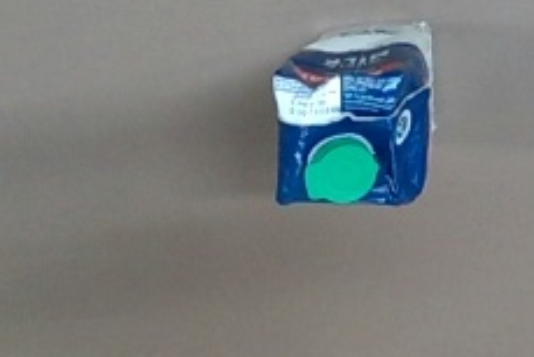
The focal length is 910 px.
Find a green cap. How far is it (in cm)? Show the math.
Position in the image: (341, 169)
Endpoints: (306, 168), (376, 168)
Size in pixels = 376 - 306 = 70 px
True size ≈ 3.3 cm
Distance = focal length * true size / size in pixels = 910 * 3.3 / 70 = 42.9 cm
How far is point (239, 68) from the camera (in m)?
0.625
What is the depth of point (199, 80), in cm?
62.7
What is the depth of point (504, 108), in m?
0.626
